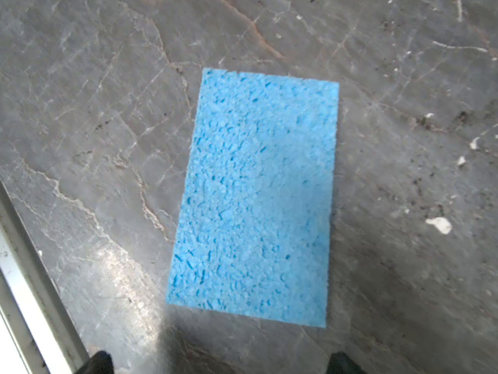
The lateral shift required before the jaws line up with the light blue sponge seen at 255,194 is 1.9 cm to the right.
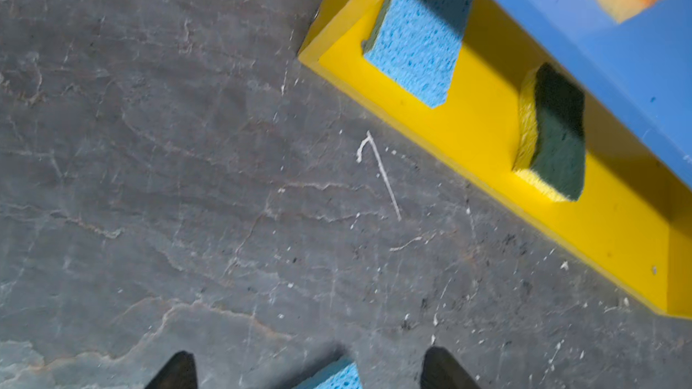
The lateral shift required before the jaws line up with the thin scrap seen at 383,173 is 6.1 cm to the right.
